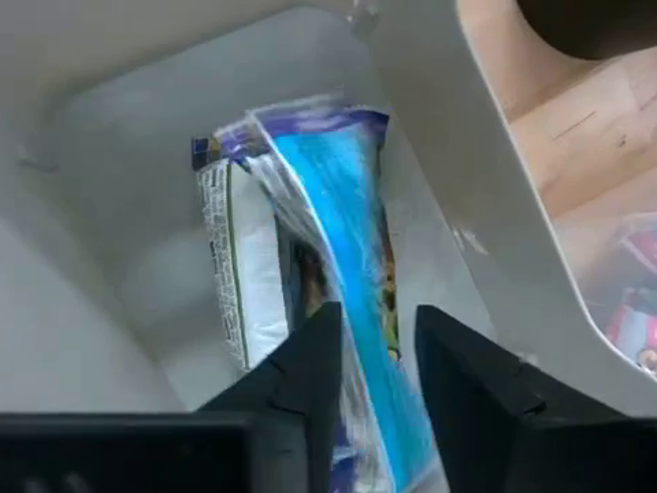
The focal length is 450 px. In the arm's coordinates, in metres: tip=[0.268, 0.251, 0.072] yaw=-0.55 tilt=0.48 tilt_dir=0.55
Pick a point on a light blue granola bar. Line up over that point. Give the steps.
Light blue granola bar: pixel (351, 234)
Spot straight below the gripper: (373, 323)
Offset right in the image ≈ -0.006 m
Offset up in the image ≈ 0.025 m
Image right, in the arm's axes = (cos(yaw), sin(yaw)) = (cos(-0.55), sin(-0.55)) = (0.853, -0.523)
Image up, in the arm's axes = (-sin(yaw), cos(yaw)) = (0.523, 0.853)
Move = offset right * image right + offset up * image up = -0.006 * (0.853, -0.523) + 0.025 * (0.523, 0.853) = (0.008, 0.024) m
Target = tip + move = (0.268, 0.251) + (0.008, 0.024) = (0.276, 0.275) m
Distance to move = sqrt(0.008^2 + 0.024^2) = 0.025 m
Lined up before moving (within 0.02 m)? 0.025 >= 0.02, so no
